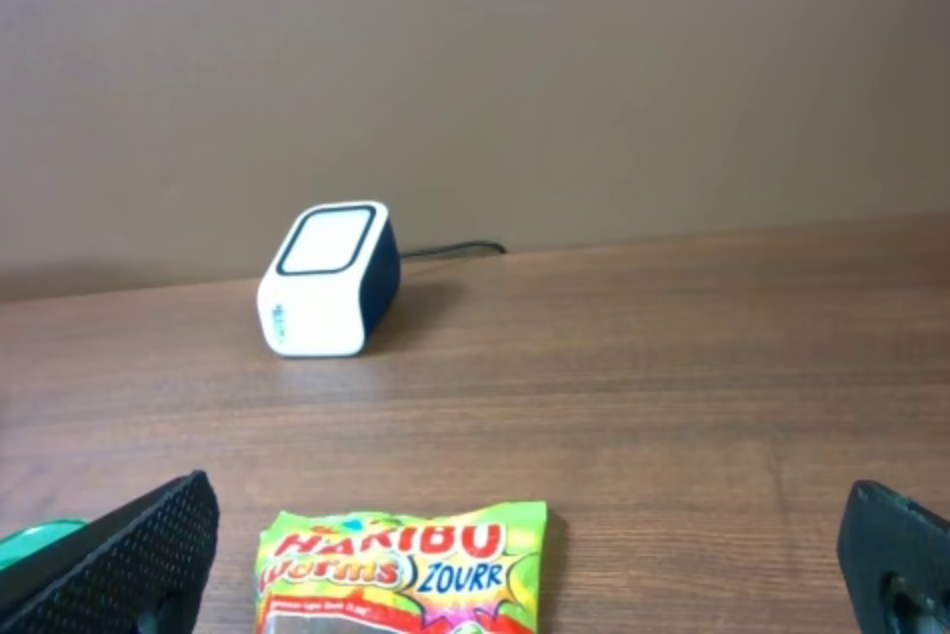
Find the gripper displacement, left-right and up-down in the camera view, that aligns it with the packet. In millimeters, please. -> Left by 70 mm, down by 161 mm
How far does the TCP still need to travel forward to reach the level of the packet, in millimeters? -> 126 mm
